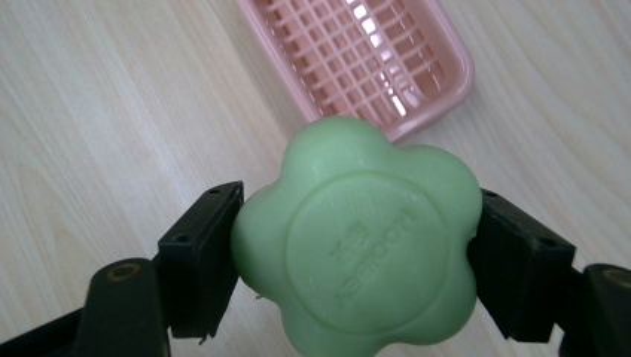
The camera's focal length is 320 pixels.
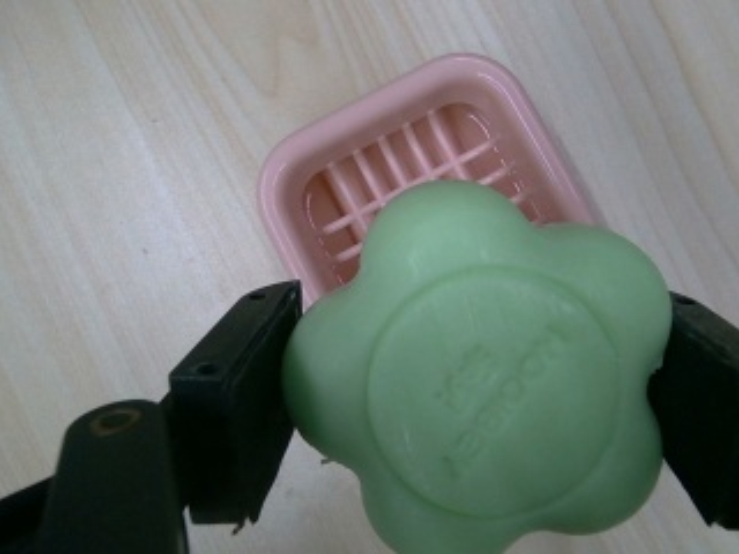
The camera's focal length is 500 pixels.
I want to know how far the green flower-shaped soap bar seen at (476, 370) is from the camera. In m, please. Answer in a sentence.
The green flower-shaped soap bar seen at (476, 370) is at a depth of 0.069 m.

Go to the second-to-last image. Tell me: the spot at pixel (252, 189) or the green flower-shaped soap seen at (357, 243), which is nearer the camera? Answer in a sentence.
Of the green flower-shaped soap seen at (357, 243) and the spot at pixel (252, 189), the one nearer the lens is the green flower-shaped soap seen at (357, 243).

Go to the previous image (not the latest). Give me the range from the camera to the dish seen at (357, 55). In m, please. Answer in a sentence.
Measured from the camera, the dish seen at (357, 55) is 0.172 m away.

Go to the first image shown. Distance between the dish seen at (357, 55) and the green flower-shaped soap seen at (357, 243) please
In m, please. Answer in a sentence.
The estimated distance from the green flower-shaped soap seen at (357, 243) to the dish seen at (357, 55) is 0.130 m.

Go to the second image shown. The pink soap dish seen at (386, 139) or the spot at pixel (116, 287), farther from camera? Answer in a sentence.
Of the pink soap dish seen at (386, 139) and the spot at pixel (116, 287), the more distant from the viewpoint is the spot at pixel (116, 287).

